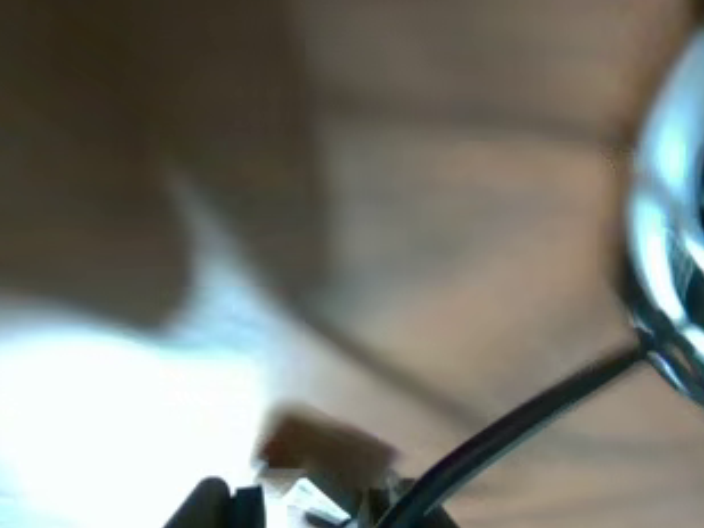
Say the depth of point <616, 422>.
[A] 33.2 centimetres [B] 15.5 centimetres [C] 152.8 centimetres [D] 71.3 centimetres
[B]
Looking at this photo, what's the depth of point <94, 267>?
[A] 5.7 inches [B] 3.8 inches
[B]
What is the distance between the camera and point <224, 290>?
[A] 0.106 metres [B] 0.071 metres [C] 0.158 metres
[A]
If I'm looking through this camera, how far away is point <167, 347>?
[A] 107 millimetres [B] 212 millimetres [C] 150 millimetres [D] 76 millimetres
[A]
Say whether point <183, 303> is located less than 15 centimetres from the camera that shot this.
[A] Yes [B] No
[A]
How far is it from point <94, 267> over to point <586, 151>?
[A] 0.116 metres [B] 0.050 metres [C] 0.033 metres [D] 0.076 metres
[D]
